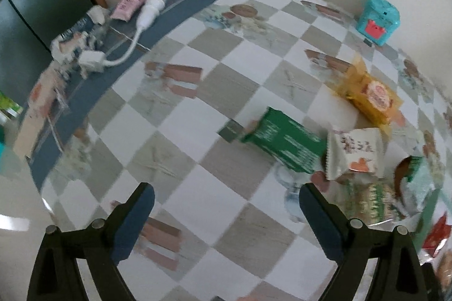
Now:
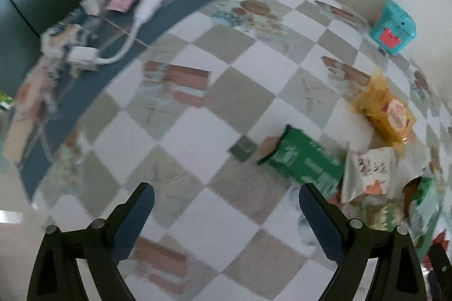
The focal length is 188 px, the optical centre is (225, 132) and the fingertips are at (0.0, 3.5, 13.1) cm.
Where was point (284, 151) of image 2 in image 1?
[265, 129]
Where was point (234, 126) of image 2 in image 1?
[223, 112]
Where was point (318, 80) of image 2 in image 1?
[301, 70]
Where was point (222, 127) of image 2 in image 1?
[212, 113]
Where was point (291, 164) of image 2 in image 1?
[271, 139]
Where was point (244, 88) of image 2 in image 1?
[232, 80]
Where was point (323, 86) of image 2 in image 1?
[305, 75]
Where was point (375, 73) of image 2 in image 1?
[355, 60]
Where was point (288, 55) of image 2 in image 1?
[272, 50]
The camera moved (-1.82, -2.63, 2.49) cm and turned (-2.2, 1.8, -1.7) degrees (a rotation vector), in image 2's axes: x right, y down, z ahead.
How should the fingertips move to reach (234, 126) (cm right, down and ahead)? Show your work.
In image 1: (223, 112)
Lens distortion: small
Corrected for the turn = (223, 112) rotated by (2.2, -1.8, 1.7) degrees = (218, 105)
Disparity in y = 105 - 126 = -21 px
Pixels from centre = 105 - 132 = -27 px
Depth = (focal length · move down - pixels from centre · move ahead) / disparity = (188 · (-2.63) - (-27) · 2.49) / (-21) = (-494.44 - (-67.23)) / (-21) = -427.21 / (-21) = 20.3 cm
Right of the camera = (x - centre x) · depth / focal length = (234 - 225) · 20.3 / 188 = 1.0 cm
Down from the camera = (y - centre y) · depth / focal length = (126 - 132) · 20.3 / 188 = -0.6 cm
Offset = (right, down, depth) - fingertips = (1.0, -0.6, 20.3) - (0.0, 3.5, 13.1) = (1.0, -4.1, 7.2) cm
Between the fingers? no
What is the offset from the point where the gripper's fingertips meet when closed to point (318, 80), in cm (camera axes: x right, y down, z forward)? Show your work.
In image 1: (301, 70)
Lens distortion: too large to triangulate
Estimated depth ≈ 21.4 cm
Right of the camera ≈ 12.0 cm
Down from the camera ≈ -6.8 cm
Offset = (right, down, depth) - fingertips = (12.0, -6.8, 21.4) - (0.0, 3.5, 13.1) = (12.0, -10.3, 8.3) cm
Between the fingers? no
